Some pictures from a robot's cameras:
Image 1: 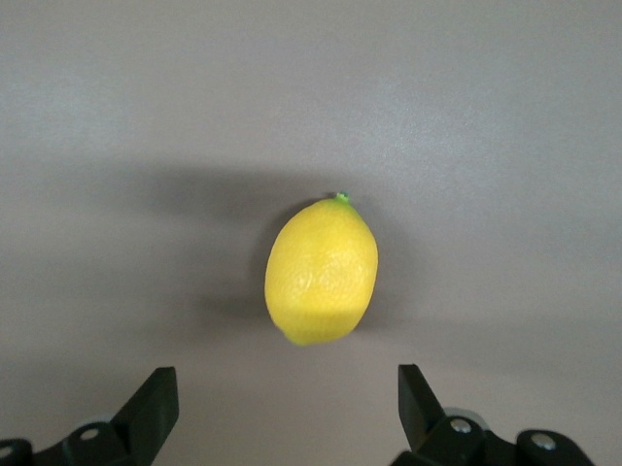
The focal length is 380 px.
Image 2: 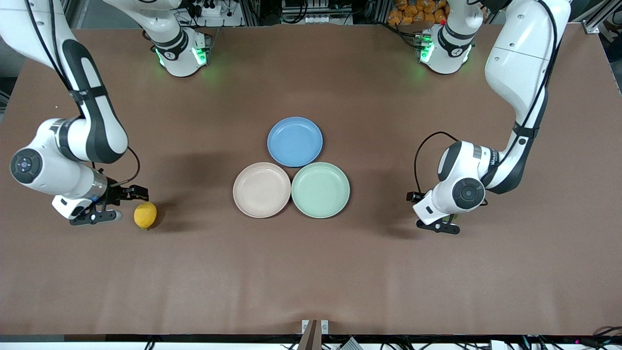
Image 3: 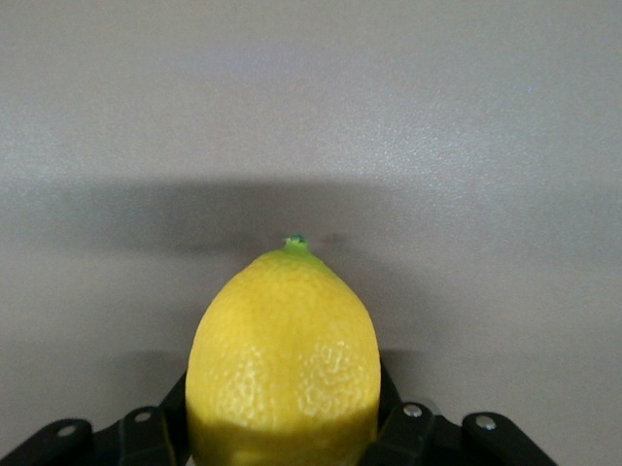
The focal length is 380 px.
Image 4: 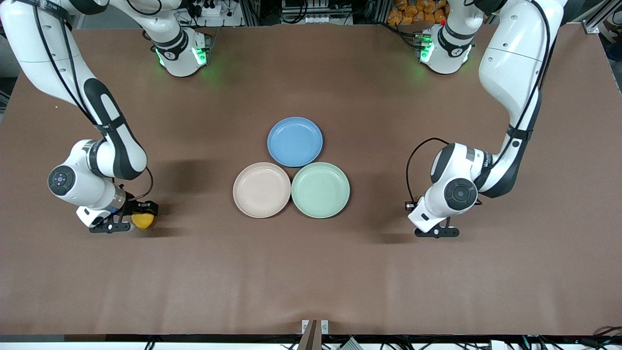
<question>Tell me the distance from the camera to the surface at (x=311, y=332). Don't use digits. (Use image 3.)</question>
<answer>one hundred thirteen millimetres</answer>
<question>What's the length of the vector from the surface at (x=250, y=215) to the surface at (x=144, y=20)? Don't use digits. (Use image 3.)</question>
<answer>ninety millimetres</answer>
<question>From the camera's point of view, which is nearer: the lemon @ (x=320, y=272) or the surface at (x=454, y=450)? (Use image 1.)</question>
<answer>the surface at (x=454, y=450)</answer>
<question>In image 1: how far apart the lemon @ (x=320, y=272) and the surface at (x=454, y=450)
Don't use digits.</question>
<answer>one hundred twenty-seven millimetres</answer>
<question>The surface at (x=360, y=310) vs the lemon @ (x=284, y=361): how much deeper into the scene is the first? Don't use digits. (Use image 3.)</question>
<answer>twenty-two millimetres</answer>
